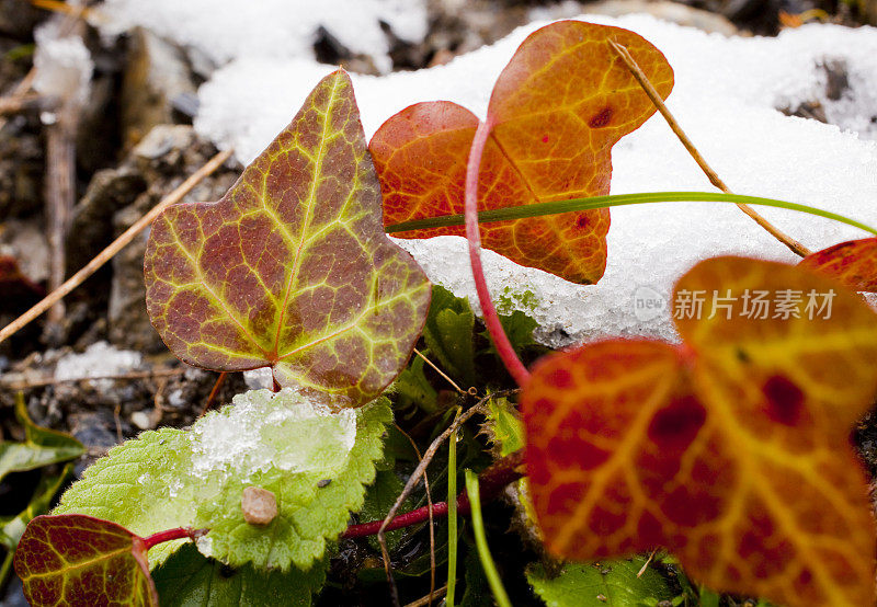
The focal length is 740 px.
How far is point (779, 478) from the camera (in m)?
0.079
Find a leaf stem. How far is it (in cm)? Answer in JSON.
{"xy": [475, 259], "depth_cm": 9.7}
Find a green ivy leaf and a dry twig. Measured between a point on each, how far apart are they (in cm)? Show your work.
Green ivy leaf: at (292, 264), depth ≈ 11.1 cm
Dry twig: at (697, 155), depth ≈ 12.5 cm
Difference across the image ≈ 6.9 cm
Depth difference = 12.5 − 11.1 = 1.4 cm
Distance = √(difference across the image² + depth difference²) = √(6.9² + 1.4²) = 7.0 cm
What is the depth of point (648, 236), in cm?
13.8
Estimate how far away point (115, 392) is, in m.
0.184
